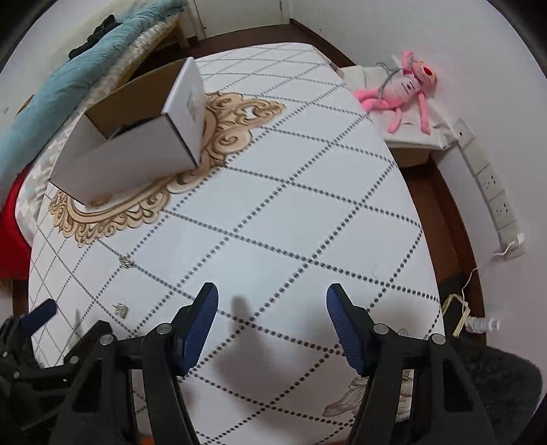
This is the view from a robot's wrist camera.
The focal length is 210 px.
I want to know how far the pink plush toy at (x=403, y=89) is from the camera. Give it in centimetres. ~45.2 cm
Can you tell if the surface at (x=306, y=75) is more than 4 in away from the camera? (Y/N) Y
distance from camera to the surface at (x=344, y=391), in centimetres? ~11.1 cm
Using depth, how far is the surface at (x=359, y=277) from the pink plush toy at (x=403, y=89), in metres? ~0.678 m
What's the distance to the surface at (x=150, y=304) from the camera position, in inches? ~5.6 in
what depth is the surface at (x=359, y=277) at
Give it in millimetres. ~138 mm
